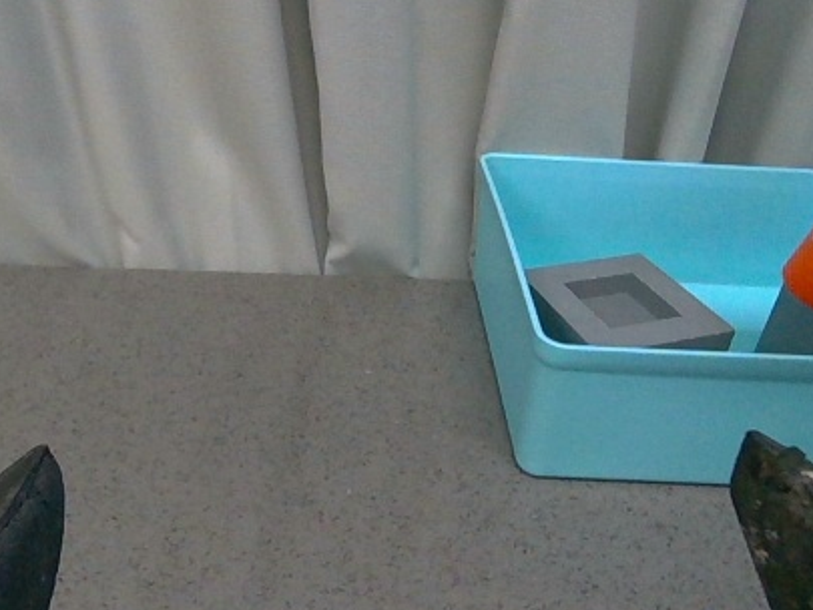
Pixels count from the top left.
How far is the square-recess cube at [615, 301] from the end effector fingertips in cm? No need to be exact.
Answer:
It's 42 cm.
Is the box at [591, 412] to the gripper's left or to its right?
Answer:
Right, I think.
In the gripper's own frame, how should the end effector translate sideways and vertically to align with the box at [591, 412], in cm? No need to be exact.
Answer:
Aligning the claw with the box at [591, 412] in the gripper's frame takes 14 cm to the right and 19 cm down.
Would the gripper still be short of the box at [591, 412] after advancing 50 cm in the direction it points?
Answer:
No.
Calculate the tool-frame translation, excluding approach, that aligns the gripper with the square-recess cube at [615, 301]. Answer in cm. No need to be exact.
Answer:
You'd move 17 cm to the right and 17 cm down.
